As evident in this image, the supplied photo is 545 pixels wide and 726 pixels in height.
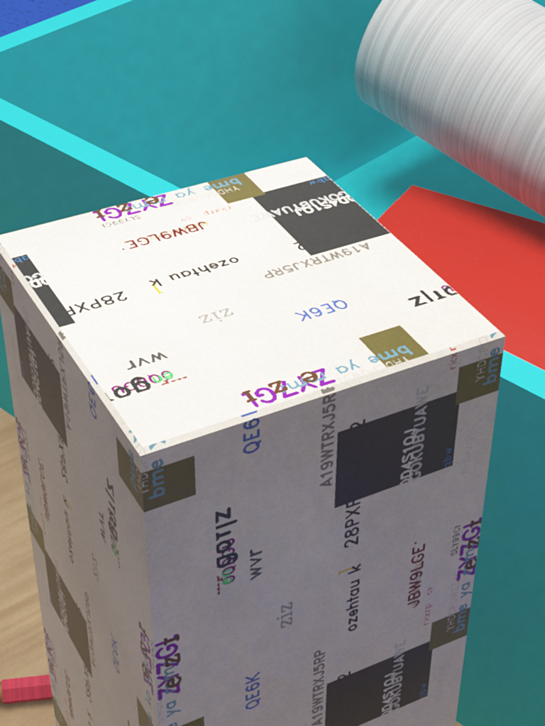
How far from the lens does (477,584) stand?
0.358 m

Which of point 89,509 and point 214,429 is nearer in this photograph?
point 214,429

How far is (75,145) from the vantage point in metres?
0.403

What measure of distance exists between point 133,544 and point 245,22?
343 millimetres

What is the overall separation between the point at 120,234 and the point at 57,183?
158mm

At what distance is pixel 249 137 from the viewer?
22.22 inches

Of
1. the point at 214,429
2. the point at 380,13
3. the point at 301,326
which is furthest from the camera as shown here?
the point at 380,13

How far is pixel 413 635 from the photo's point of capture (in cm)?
27.0

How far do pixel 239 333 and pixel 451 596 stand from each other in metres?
0.072

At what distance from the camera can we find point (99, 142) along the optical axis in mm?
503

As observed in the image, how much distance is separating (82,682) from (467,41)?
31.4 centimetres

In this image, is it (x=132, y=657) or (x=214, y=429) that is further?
(x=132, y=657)

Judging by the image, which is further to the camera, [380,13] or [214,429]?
[380,13]

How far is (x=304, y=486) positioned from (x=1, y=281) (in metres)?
0.071

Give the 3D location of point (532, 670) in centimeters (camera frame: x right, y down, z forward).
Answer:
(6.6, 7.7, 35.8)

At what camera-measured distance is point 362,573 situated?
0.826ft

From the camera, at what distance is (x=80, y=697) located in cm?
30.4

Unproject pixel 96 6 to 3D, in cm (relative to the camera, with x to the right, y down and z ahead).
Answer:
(-6.0, -12.1, 48.2)

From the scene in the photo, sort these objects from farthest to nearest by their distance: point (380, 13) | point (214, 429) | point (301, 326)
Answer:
point (380, 13)
point (301, 326)
point (214, 429)

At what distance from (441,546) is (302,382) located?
2.10 inches

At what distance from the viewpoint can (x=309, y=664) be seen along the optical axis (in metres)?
0.259

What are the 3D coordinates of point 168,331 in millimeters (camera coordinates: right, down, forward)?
(-17, -5, 234)

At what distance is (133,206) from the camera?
0.266 meters
